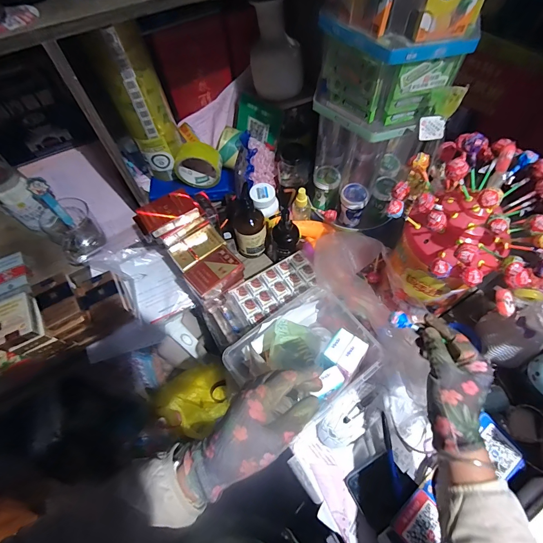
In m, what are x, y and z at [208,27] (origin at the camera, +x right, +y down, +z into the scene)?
(-0.114, -0.451, 0.618)

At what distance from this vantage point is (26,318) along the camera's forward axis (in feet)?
1.750

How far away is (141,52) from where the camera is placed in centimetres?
54.0

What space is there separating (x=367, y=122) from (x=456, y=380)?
0.360 meters

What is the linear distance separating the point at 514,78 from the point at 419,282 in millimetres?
1687

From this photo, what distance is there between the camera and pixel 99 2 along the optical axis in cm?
41.2

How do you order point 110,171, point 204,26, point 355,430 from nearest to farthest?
point 355,430
point 204,26
point 110,171

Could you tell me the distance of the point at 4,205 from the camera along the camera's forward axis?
0.675 meters

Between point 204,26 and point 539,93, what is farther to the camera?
point 539,93

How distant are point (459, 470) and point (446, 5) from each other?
0.487m

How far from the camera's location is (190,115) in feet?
2.389

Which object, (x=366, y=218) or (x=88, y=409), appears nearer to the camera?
(x=366, y=218)

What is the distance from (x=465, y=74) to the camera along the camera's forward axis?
1704mm

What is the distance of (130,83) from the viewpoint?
0.546 m

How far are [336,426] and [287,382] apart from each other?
0.210 meters

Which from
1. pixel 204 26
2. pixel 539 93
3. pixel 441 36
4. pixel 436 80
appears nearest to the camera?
pixel 441 36

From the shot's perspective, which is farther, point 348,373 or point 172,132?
point 172,132

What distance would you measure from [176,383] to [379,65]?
915mm

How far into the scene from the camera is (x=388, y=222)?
656mm

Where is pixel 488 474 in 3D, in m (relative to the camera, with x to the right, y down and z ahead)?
(0.220, 0.205, 0.314)

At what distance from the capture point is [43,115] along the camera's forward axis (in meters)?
0.668

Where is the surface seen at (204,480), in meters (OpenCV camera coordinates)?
(-0.063, 0.200, 0.316)

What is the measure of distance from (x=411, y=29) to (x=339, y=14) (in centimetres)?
8.9
